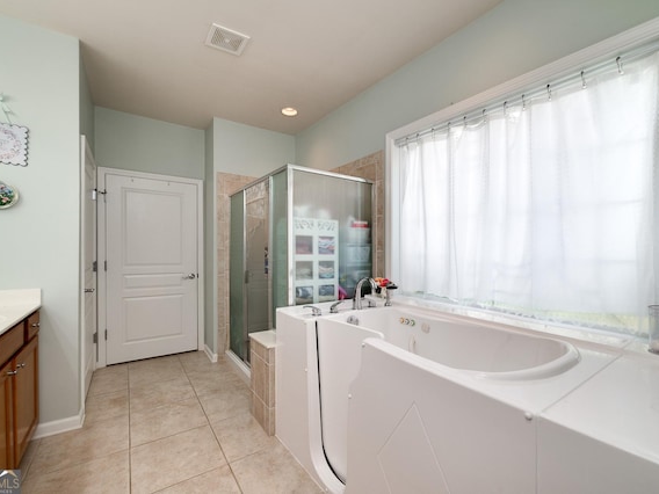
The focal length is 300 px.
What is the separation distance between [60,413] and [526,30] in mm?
3684

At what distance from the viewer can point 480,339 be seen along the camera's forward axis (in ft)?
5.54

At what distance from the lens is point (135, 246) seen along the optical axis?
10.3ft

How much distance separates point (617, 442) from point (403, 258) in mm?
1760

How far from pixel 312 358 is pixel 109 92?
3000mm

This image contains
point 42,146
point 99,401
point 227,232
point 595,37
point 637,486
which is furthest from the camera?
point 227,232

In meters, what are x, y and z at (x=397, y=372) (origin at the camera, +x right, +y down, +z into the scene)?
(0.25, 0.47, 1.11)

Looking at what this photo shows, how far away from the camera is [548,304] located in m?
1.59

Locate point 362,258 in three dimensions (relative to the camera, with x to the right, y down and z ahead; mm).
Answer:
(280, 97, 2587)

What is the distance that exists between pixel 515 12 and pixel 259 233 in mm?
2299

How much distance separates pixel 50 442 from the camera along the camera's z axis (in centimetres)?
181

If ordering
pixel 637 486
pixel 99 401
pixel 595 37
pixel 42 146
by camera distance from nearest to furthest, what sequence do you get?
pixel 637 486, pixel 595 37, pixel 42 146, pixel 99 401

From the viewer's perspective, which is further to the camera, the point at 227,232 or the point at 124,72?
the point at 227,232

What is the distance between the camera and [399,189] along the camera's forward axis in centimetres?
242

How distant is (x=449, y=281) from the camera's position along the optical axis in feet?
6.74

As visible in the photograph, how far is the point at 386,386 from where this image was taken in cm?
115

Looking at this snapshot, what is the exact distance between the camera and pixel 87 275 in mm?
2517

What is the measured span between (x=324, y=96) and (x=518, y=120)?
174cm

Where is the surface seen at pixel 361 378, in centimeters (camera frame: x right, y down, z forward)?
(13, 57, 128)

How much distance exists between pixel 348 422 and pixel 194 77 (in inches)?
109

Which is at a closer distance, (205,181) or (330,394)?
(330,394)

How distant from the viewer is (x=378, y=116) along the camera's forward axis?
2579 millimetres

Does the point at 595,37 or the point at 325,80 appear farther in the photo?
the point at 325,80
